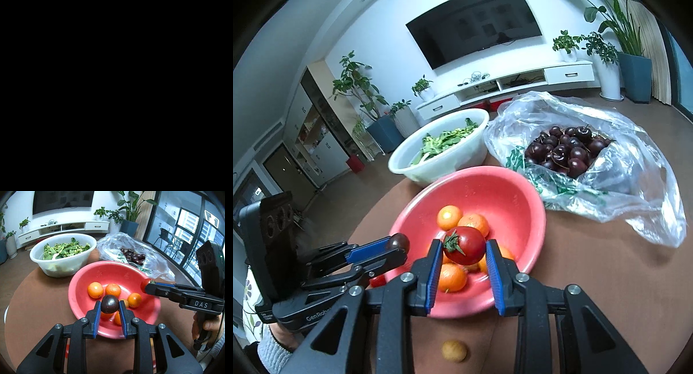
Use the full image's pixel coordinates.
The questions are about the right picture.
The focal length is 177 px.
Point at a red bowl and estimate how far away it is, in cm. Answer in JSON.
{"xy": [506, 196], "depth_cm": 22.2}
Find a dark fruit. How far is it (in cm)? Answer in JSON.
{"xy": [399, 241], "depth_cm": 16.2}
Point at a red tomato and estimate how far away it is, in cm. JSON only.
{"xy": [467, 249], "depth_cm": 10.9}
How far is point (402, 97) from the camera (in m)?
2.051
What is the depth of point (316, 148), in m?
2.903
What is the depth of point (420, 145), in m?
0.441
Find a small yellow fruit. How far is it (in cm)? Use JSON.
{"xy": [453, 351], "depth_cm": 12.4}
